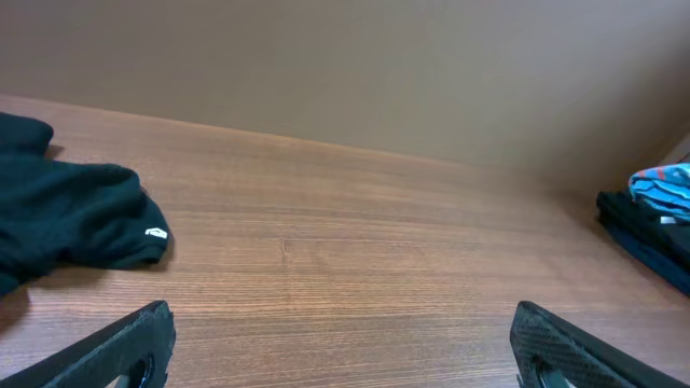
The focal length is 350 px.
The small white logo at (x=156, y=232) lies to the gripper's left.
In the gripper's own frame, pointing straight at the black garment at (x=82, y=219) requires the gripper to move down.
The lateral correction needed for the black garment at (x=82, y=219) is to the left.
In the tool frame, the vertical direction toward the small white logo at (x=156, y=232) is down.
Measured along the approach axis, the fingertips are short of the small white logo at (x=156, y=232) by 0.197 meters.
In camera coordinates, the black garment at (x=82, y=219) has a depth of 0.279 meters.
